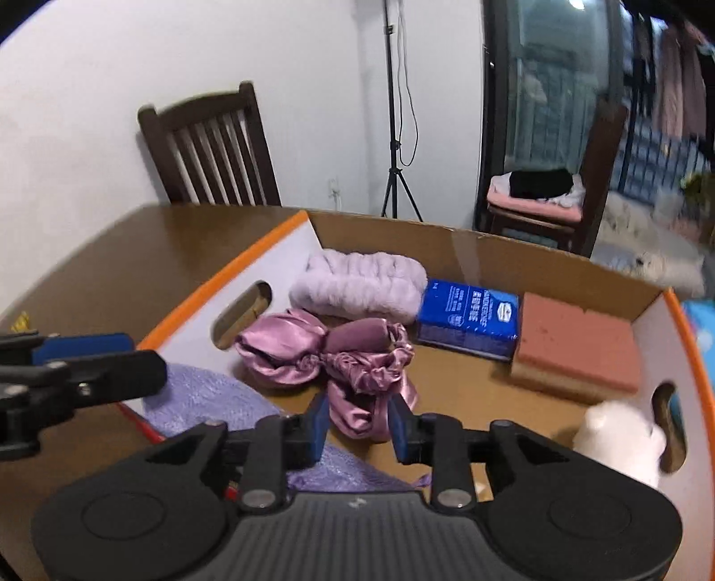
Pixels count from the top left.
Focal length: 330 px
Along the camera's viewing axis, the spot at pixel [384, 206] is 162 cm out.
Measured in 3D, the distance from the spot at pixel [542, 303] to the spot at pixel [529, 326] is 3 cm.
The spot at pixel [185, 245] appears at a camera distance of 43 cm.
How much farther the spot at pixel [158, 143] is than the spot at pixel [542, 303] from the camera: 33 cm.
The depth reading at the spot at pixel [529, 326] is 21 cm.
